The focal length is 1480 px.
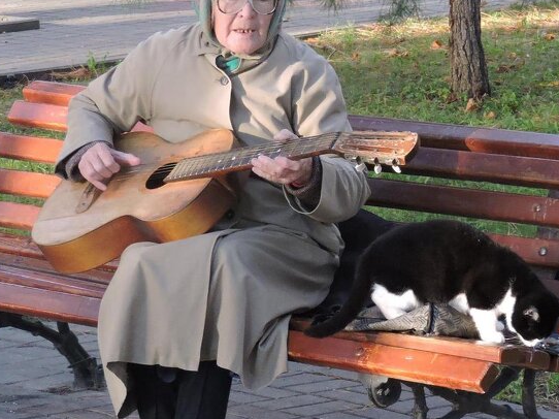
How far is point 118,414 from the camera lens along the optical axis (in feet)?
13.5

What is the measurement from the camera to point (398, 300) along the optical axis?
3988mm

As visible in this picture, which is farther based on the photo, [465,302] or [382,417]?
[382,417]

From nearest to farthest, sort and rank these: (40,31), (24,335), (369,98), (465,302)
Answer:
(465,302)
(24,335)
(369,98)
(40,31)

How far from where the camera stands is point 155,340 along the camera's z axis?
158 inches

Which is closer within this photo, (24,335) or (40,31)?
(24,335)

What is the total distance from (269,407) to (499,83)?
4117mm

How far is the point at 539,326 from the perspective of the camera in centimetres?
392

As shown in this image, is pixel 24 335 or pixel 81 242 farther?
pixel 24 335

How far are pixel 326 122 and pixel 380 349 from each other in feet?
2.45

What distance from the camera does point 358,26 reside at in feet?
35.3

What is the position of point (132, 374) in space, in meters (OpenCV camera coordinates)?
(-0.41, 0.46, 4.14)

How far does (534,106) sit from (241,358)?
4.50m

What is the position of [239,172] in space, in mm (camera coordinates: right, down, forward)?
(-113, -105, 4235)

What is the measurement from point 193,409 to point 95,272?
1.01m

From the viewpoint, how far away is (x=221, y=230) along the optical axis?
13.8 ft

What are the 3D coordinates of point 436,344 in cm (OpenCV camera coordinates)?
(41, 35, 381)

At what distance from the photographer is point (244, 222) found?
428 cm

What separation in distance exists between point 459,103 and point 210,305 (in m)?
4.54

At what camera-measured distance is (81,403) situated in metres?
5.10

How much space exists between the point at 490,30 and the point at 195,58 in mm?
6015

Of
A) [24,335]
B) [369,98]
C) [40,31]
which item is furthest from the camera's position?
[40,31]

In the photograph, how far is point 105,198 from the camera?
4.38 metres
